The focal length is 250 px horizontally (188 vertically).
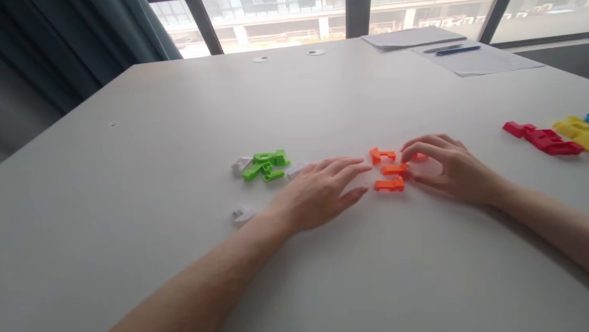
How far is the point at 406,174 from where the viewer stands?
0.34 m

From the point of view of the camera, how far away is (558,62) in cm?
130.0

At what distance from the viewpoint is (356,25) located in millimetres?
1098

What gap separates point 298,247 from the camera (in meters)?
0.30

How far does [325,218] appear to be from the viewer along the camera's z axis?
0.31 m

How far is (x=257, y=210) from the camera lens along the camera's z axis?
33.5 cm

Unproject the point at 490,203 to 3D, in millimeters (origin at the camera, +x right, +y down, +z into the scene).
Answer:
(220, 55, 284)

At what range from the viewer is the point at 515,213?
270mm

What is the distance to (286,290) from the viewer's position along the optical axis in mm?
297

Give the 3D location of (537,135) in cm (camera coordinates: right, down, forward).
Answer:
(37.4, -6.2, 35.7)

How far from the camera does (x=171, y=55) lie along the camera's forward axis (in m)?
1.08

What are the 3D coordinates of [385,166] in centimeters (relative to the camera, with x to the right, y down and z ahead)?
(13.2, 0.1, 35.8)
